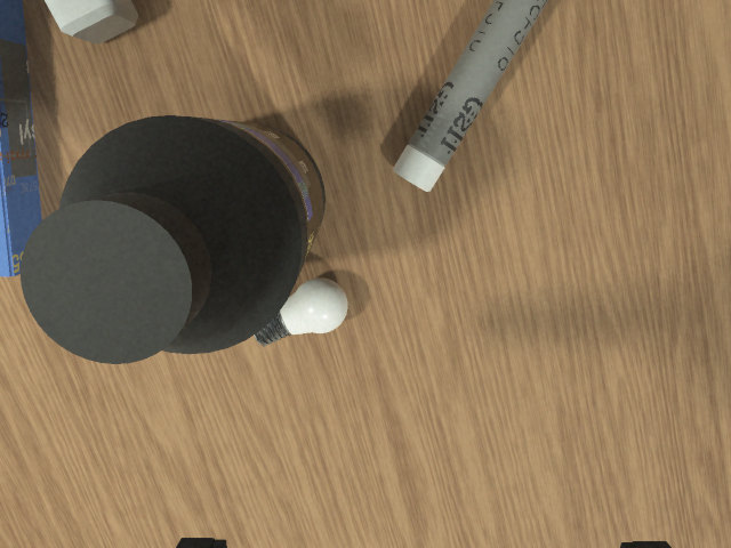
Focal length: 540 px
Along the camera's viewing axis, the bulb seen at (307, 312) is 8.4 inches out.
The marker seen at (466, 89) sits 7.8 inches from the camera.
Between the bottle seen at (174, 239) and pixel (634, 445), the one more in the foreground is the bottle seen at (174, 239).
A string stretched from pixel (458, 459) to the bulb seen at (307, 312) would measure 4.2 inches.
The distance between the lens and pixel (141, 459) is 10.0 inches.
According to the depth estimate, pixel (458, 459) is 10.1 inches from the camera.
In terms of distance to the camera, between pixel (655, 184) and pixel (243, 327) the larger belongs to pixel (655, 184).
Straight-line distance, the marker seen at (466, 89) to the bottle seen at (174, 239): 5.5 inches.
